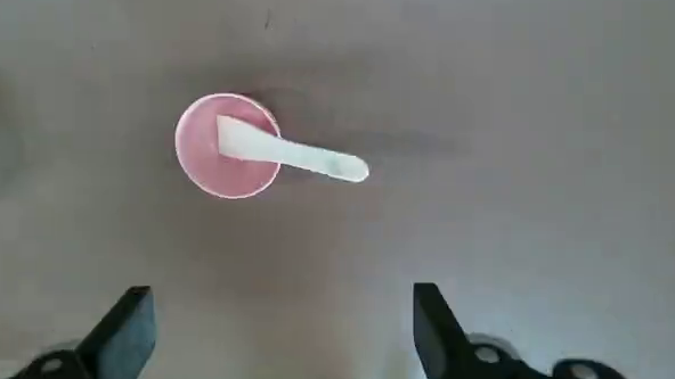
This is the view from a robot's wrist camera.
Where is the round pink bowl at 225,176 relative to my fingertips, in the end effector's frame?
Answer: 0.092m to the left; 0.037m down; 0.350m forward
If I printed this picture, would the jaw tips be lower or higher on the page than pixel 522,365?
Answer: Higher
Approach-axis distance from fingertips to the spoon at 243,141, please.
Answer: 0.346m
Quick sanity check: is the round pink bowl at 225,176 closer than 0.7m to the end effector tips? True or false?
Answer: True
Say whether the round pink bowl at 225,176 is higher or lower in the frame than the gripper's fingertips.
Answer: Higher
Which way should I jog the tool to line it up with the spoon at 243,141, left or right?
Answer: Left
